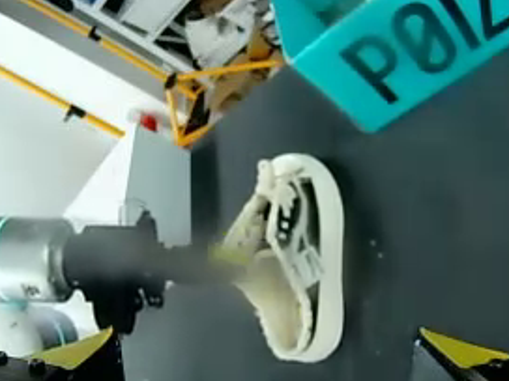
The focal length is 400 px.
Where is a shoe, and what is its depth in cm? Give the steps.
Position in the image: (287, 234)
Opposite edges: (223, 257), (341, 257)
Apparent span = 341 - 223 = 118 px
Physical span: about 13.0 cm
Distance from the camera = focal length * physical span / apparent span = 400 * 13.0 / 118 = 44.1 cm
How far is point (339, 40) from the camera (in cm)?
36.9
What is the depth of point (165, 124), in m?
2.594
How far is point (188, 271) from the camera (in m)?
0.412
